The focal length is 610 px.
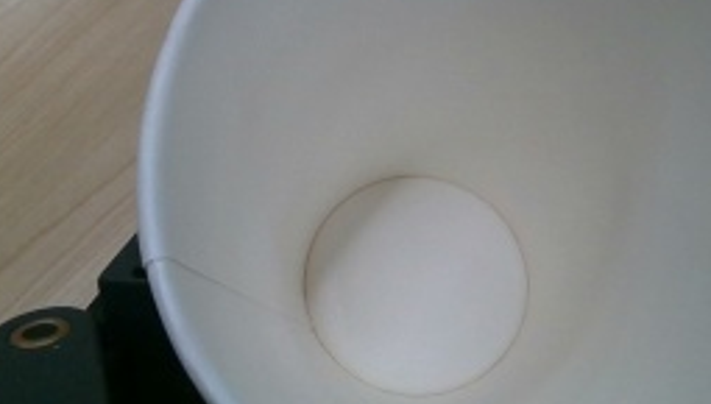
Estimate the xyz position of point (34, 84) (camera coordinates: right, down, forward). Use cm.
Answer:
(-10.5, -3.8, 20.1)

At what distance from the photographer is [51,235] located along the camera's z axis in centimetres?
18.2

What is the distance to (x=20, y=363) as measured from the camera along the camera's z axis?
65 millimetres

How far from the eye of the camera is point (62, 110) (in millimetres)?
198

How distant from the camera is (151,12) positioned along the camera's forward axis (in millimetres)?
216

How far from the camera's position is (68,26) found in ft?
0.690

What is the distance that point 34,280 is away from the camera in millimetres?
176

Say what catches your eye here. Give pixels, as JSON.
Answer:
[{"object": "empty cup", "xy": [464, 204]}]

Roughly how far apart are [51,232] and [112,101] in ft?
0.155

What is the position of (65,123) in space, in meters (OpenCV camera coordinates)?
(-0.093, -0.025, 0.196)

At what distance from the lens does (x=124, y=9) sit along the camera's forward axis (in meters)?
0.215

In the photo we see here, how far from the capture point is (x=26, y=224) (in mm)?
183
